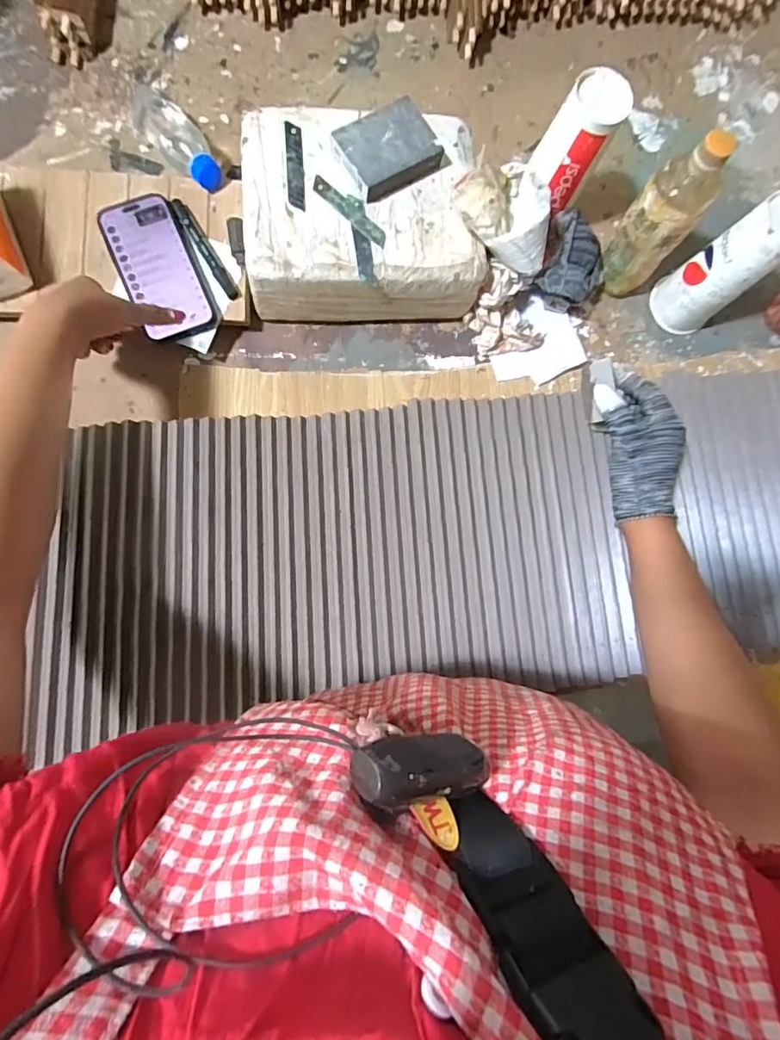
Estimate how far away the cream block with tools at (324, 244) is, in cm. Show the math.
Edges: (244, 248), (485, 250)
True size across the line of sight ≈ 27.9 cm
Size in pixels = √((485 - 244)² + (250 - 248)²) = 241 px
Focal length ≈ 490 px
Depth = focal length × true size / size in pixels = 490 × 27.9 / 241 = 56.7 cm
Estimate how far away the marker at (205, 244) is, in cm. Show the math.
Edges: (173, 199), (236, 299)
True size across the line of sight ≈ 13.3 cm
Size in pixels = √((236 - 173)² + (299 - 199)²) = 118 px
Depth = focal length × true size / size in pixels = 490 × 13.3 / 118 = 55.2 cm
